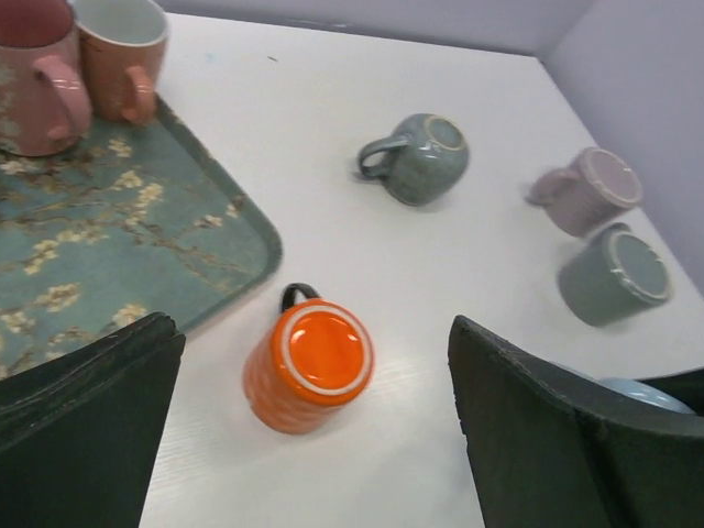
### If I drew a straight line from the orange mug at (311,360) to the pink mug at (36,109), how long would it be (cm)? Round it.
Around 29 cm, point to point.

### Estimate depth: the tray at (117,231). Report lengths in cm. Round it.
Maybe 42 cm.

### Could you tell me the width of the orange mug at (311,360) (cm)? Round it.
Close to 8 cm.

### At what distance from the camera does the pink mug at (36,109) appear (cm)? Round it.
Estimated at 37 cm.

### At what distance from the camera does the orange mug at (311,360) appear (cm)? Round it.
Maybe 34 cm.

